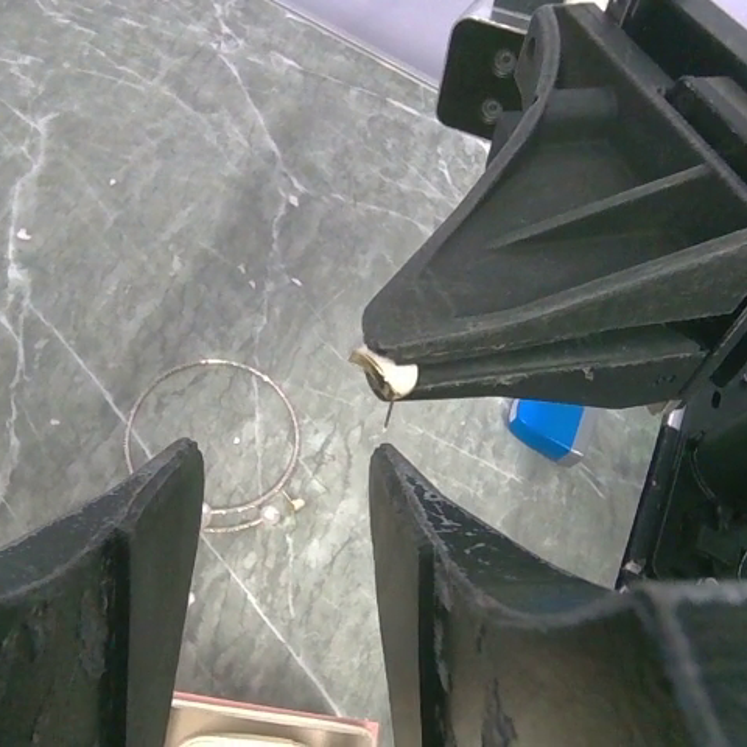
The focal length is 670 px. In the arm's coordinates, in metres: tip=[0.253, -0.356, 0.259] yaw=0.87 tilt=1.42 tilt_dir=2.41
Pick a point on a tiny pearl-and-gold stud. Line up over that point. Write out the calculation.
Tiny pearl-and-gold stud: pixel (383, 374)
Where the gripper would land: (215, 637)
Gap right in the image: about 0.015 m
Gap up in the image: about 0.006 m
Image right, in the arm's axes = (cos(yaw), sin(yaw)) = (cos(0.87), sin(0.87)) = (0.645, 0.764)
Image up, in the arm's axes = (-sin(yaw), cos(yaw)) = (-0.764, 0.645)
Move = gap right * image right + gap up * image up = 0.015 * (0.645, 0.764) + 0.006 * (-0.764, 0.645) = (0.005, 0.015) m
Goal = tip + move = (0.253, -0.356) + (0.005, 0.015) = (0.258, -0.341) m
Length of the move = sqrt(0.005^2 + 0.015^2) = 0.016 m
Already lined up (within 0.02 m)? 0.016 < 0.02, so yes
